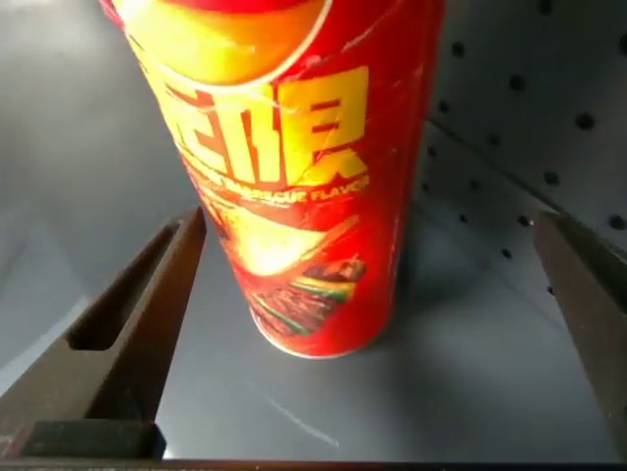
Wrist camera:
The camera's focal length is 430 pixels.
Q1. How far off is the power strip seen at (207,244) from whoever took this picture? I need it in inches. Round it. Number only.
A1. Can't see any power strip

Q2. Any standing can in view? Reply YES or NO.
A2. YES

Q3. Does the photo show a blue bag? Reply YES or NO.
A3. NO

